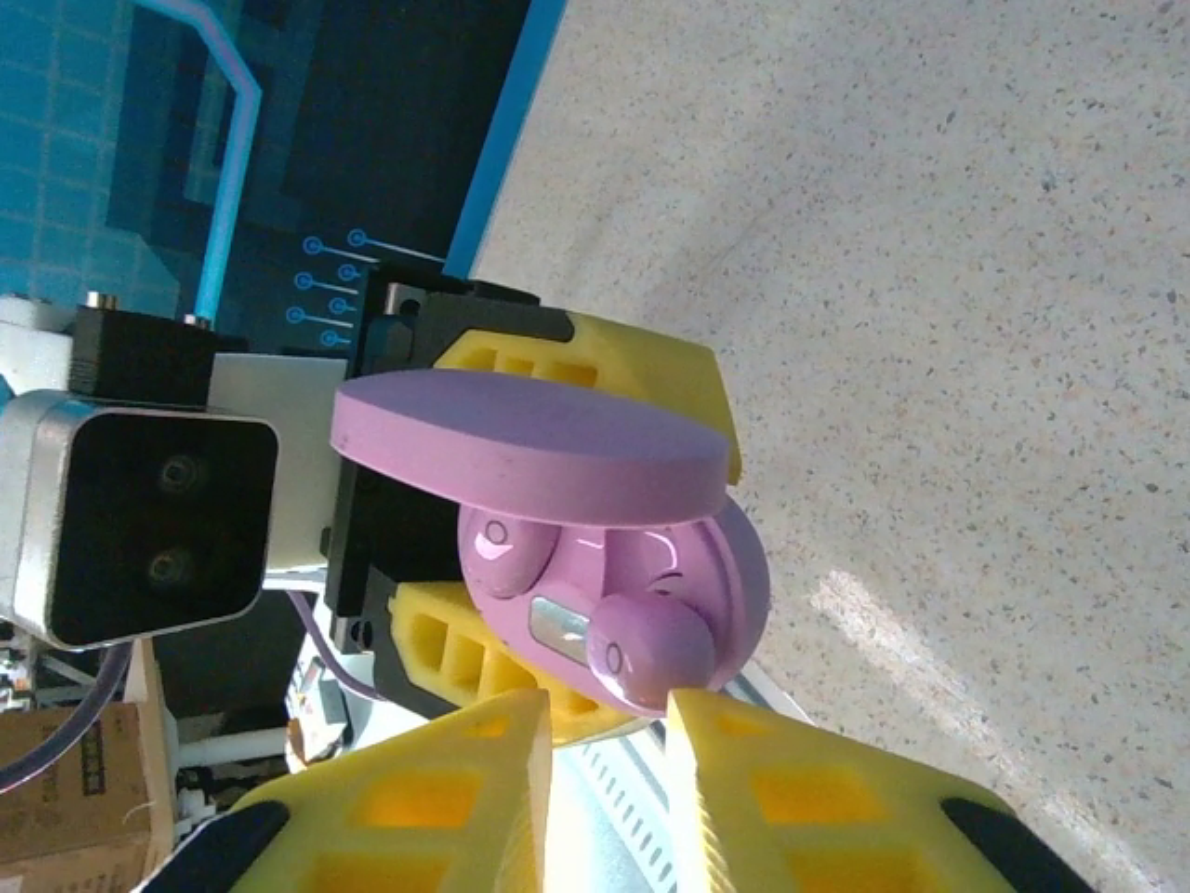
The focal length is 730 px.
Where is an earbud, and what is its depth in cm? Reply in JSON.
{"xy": [651, 646], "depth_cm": 10.0}
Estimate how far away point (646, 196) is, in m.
0.52
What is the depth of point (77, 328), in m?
0.13
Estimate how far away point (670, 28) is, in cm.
51.6
